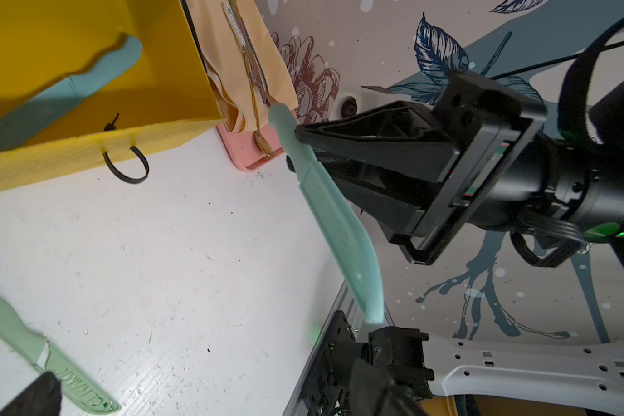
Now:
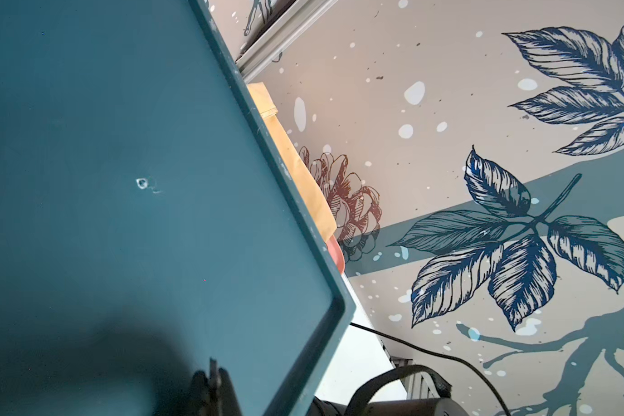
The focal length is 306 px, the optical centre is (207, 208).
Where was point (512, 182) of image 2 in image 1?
[454, 47]
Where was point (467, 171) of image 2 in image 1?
[417, 41]
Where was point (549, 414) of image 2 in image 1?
[470, 283]
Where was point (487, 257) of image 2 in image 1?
hidden
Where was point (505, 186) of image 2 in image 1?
[448, 53]
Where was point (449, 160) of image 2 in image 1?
[402, 31]
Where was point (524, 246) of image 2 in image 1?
hidden
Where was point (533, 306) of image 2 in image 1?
hidden
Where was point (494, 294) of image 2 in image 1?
hidden
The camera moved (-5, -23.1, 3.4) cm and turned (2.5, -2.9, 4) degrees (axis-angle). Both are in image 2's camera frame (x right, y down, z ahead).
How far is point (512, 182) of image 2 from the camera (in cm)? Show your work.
Same point in image 1: (454, 47)
Lens distortion: small, but non-square pixels can throw off triangulation
Depth ≈ 49.0 cm
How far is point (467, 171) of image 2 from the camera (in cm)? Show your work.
Same point in image 1: (417, 41)
Lens distortion: small, but non-square pixels can throw off triangulation
Depth ≈ 51.9 cm
